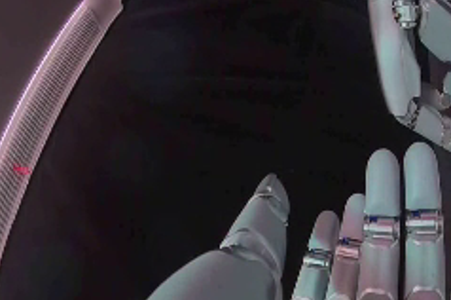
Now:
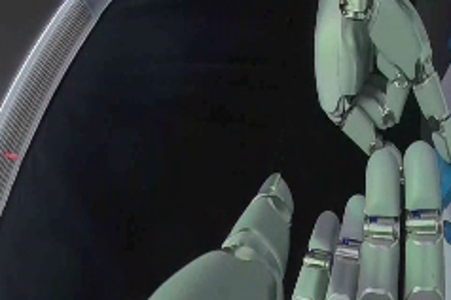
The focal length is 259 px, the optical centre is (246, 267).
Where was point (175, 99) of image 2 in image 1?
[183, 113]
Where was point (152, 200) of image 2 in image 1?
[160, 215]
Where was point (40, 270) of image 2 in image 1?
[49, 283]
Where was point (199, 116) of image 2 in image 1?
[208, 130]
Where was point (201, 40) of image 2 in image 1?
[209, 52]
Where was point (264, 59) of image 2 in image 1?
[272, 71]
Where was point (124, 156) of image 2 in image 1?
[132, 170]
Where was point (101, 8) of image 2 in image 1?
[108, 21]
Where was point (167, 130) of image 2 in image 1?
[175, 144]
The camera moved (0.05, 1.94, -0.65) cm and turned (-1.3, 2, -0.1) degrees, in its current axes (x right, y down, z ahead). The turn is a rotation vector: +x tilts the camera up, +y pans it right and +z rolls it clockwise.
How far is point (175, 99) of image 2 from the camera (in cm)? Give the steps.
In image 1: (183, 113)
Lens distortion: too large to triangulate
Depth ~ 77.0 cm
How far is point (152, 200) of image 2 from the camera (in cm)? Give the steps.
In image 1: (160, 215)
Lens distortion: too large to triangulate
Depth ~ 72.8 cm
